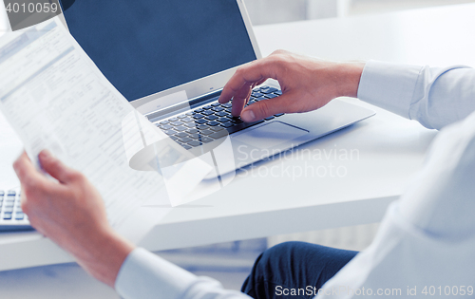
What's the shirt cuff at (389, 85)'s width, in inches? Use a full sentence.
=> The shirt cuff at (389, 85) has a width of 2.9in.
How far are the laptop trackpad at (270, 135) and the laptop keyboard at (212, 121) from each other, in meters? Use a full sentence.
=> The vector from the laptop trackpad at (270, 135) to the laptop keyboard at (212, 121) has a length of 0.093m.
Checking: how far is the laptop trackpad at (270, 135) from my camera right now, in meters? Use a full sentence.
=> The camera sees the laptop trackpad at (270, 135) at a depth of 0.774m.
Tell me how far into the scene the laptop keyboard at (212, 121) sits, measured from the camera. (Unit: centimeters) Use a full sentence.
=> The laptop keyboard at (212, 121) appears at a camera distance of 82.2cm.
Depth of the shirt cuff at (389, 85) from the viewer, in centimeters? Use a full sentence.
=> The estimated depth of the shirt cuff at (389, 85) from the camera is 80.7cm.
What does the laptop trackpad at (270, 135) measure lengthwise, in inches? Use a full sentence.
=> The physical length of the laptop trackpad at (270, 135) comes to roughly 3.8in.
